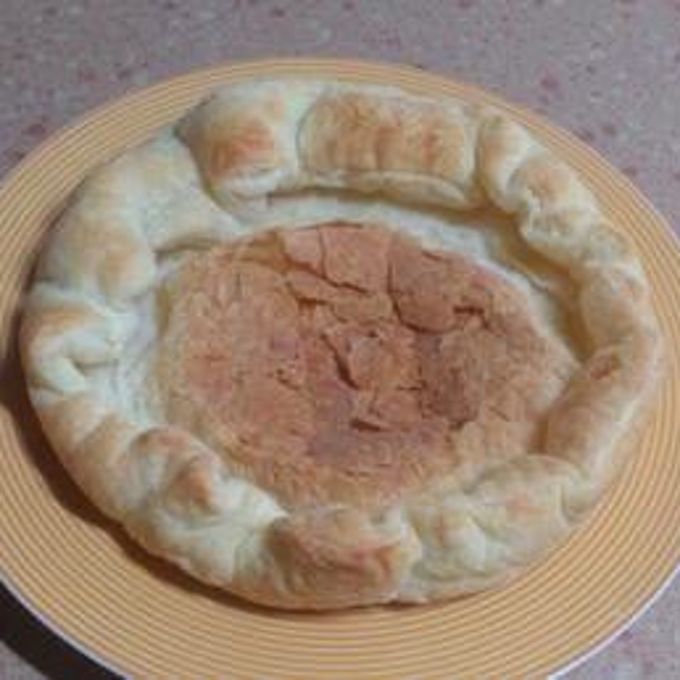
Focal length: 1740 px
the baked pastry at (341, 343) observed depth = 58.3 cm
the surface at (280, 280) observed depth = 59.3 cm
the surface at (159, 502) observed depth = 52.9 cm
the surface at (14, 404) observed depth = 56.9 cm
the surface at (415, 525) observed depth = 53.2 cm
